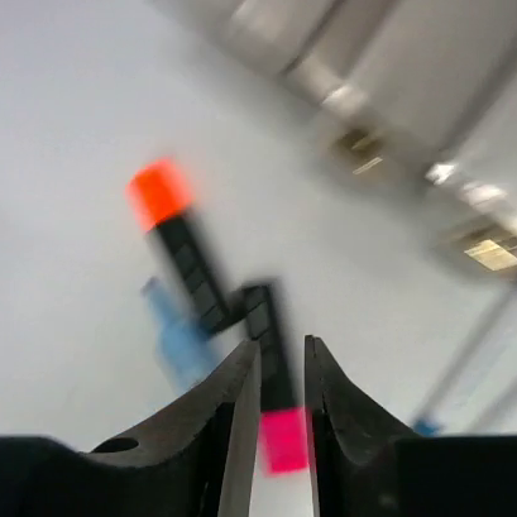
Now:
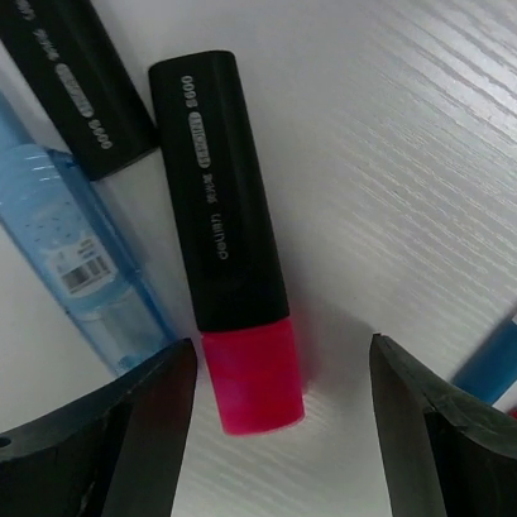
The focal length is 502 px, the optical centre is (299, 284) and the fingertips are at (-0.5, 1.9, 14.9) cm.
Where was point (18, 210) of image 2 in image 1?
[174, 350]
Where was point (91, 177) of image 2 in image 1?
[208, 336]
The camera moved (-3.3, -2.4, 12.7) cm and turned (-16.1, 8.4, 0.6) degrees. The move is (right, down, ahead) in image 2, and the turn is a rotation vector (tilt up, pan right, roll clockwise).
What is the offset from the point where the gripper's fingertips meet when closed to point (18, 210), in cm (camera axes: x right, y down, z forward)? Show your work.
Match in image 1: (174, 350)
Lens distortion: small
Corrected for the turn = (174, 350) rotated by (16.1, -8.4, -0.6) degrees = (91, 209)
Parallax in x = 91 - 18 = 73 px
Pixels from centre = 91 - 299 = -208 px
Depth = (focal length · move right - pixels from centre · move ahead) / parallax = (502 · (-3.3) - (-208) · 12.7) / 73 = (-1656.6 - (-2641.6)) / 73 = 985 / 73 = 13.5 cm
Right of the camera = (x - centre x) · depth / focal length = (18 - 299) · 13.5 / 502 = -7.6 cm
Down from the camera = (y - centre y) · depth / focal length = (210 - 284) · 13.5 / 502 = -2.0 cm
From the fingertips = (right, down, depth) - fingertips = (-7.6, -2.0, 13.5) - (-0.5, 1.9, 14.9) = (-7.1, -3.9, -1.4) cm
Between the fingers? no
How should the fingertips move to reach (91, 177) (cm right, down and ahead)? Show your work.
Match in image 1: (208, 336)
Lens distortion: small
Corrected for the turn = (208, 336) rotated by (16.1, -8.4, -0.6) degrees = (127, 194)
Parallax in x = 127 - 91 = 36 px
Pixels from centre = 127 - 299 = -172 px
Depth = (focal length · move right - pixels from centre · move ahead) / parallax = (502 · (-3.3) - (-172) · 12.7) / 36 = (-1656.6 - (-2184.4)) / 36 = 527.8 / 36 = 14.7 cm
Right of the camera = (x - centre x) · depth / focal length = (91 - 299) · 14.7 / 502 = -6.1 cm
Down from the camera = (y - centre y) · depth / focal length = (177 - 284) · 14.7 / 502 = -3.1 cm
From the fingertips = (right, down, depth) - fingertips = (-6.1, -3.1, 14.7) - (-0.5, 1.9, 14.9) = (-5.6, -5.0, -0.2) cm
Between the fingers? no
